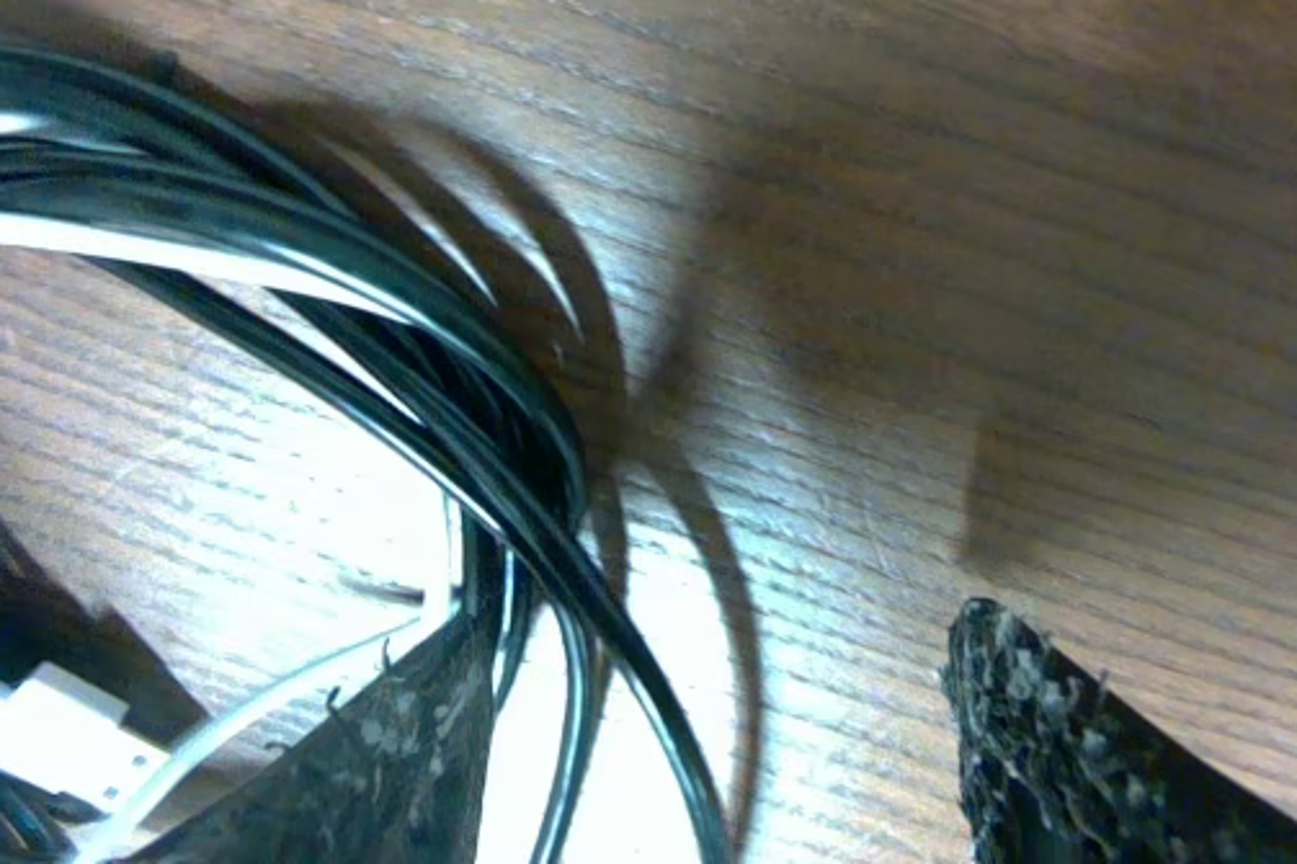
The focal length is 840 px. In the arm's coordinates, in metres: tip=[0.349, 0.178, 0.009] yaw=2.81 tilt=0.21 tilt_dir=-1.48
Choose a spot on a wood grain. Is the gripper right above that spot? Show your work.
Wood grain: at (1045, 210)
Spot straight below the gripper: (713, 618)
Gap right in the image ≈ 0.037 m
Gap up in the image ≈ 0.054 m
Image right, in the arm's axes = (cos(yaw), sin(yaw)) = (cos(2.81), sin(2.81)) = (-0.946, 0.326)
Image up, in the arm's axes = (-sin(yaw), cos(yaw)) = (-0.326, -0.946)
Move = gap right · image right + gap up · image up = 0.037 · (-0.946, 0.326) + 0.054 · (-0.326, -0.946) = (-0.053, -0.039) m
New position = tip + move = (0.349, 0.178) + (-0.053, -0.039) = (0.296, 0.139) m
Length of the move = √((-0.053)² + (-0.039)²) = 0.066 m
Lined up (within 0.02 m)? 0.066 ≥ 0.02, so no
